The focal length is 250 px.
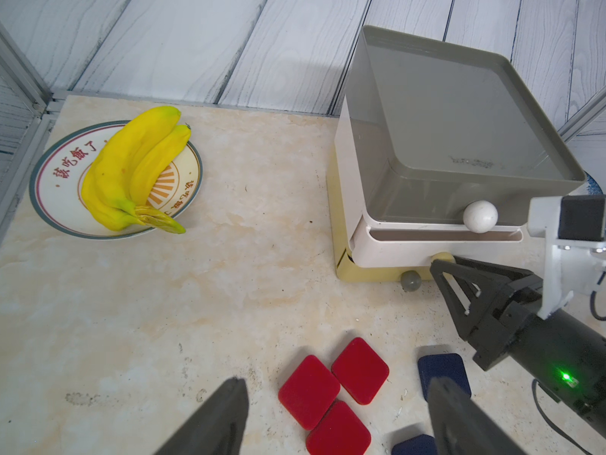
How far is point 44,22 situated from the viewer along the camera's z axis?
1.378 ft

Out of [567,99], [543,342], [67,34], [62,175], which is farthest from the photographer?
[567,99]

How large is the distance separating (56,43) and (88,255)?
322 mm

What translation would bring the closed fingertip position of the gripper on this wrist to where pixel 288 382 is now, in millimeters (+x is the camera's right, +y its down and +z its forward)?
(-26, 108, 190)

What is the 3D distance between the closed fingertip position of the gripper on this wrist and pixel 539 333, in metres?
0.191

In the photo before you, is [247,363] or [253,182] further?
[253,182]

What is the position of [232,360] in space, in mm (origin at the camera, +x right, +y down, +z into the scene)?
(-81, 148, 303)

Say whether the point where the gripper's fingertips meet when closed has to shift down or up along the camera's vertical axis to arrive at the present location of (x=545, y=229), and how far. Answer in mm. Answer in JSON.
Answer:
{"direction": "up", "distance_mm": 54}

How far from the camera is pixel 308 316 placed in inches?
13.24

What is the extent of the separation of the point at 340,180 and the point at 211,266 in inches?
8.17

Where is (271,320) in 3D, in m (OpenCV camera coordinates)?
(-0.038, 0.114, 0.330)

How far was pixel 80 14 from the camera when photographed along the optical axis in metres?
0.413

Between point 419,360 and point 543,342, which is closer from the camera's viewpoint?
point 543,342

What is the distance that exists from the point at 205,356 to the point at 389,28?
1.827 feet

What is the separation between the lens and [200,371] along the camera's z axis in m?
0.295

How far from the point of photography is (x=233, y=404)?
8.2 cm

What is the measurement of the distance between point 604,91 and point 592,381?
0.790 meters

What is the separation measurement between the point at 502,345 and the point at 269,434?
248 mm

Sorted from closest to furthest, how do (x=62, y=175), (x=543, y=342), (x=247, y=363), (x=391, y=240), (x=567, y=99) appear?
(x=543, y=342) → (x=391, y=240) → (x=247, y=363) → (x=62, y=175) → (x=567, y=99)

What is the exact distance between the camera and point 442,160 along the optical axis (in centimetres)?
20.8

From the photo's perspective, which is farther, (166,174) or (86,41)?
(86,41)

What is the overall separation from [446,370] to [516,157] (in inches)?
9.83

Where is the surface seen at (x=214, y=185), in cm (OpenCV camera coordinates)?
(-13.5, -5.9, 42.1)

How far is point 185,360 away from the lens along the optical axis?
0.300 meters

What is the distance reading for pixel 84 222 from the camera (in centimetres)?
35.7

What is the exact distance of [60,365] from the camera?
0.289 meters

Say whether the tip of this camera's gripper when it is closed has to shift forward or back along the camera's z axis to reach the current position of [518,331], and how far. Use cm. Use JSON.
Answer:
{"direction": "forward", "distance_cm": 8.4}
